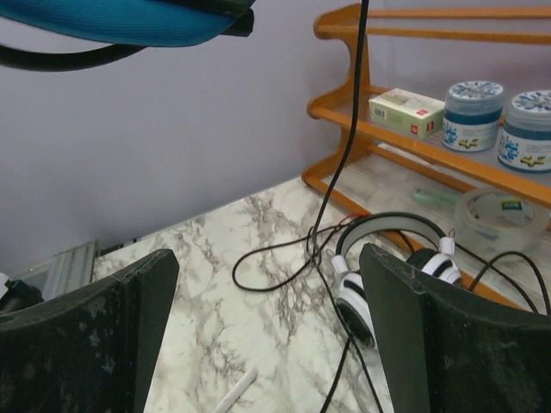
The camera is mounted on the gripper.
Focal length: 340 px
From the camera's view, the white-and-black headphones near column 435, row 262 is located, with respect to the hand, on the right.
In image terms, the vertical direction the white-and-black headphones near column 435, row 262 must move to reach the white stick near column 250, row 376 is down.
Moving the white stick near column 250, row 376 over to the white-and-black headphones near column 435, row 262 requires a horizontal shift in the frame to the right.
